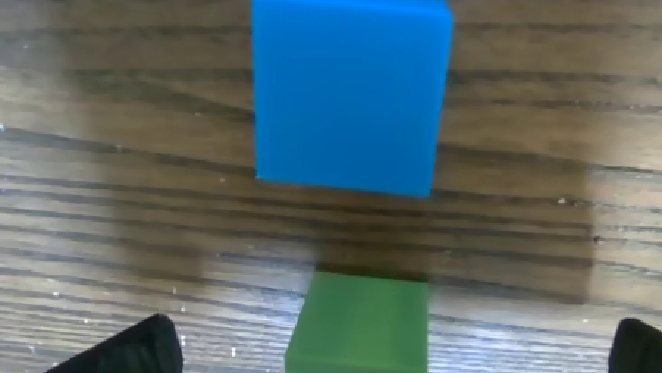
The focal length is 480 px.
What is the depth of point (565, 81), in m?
0.09
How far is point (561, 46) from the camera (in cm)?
8.7
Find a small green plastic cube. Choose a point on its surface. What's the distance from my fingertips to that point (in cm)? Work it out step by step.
Where the fingertips would meet: at (392, 342), depth ≈ 9.9 cm
Small green plastic cube: at (360, 357), depth ≈ 8.9 cm
Ahead = object depth - fingertip depth = 8.9 - 9.9 = -1.0 cm
Right of the fingertips ≈ -0.6 cm
Down from the fingertips ≈ 0.0 cm
Straight-line distance = √(ahead² + right² + down²) = √((-1.0)² + (-0.6)² + 0.0²) = 1.2 cm
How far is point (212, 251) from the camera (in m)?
0.11
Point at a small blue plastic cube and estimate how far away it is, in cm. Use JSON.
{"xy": [351, 88], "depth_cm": 6.6}
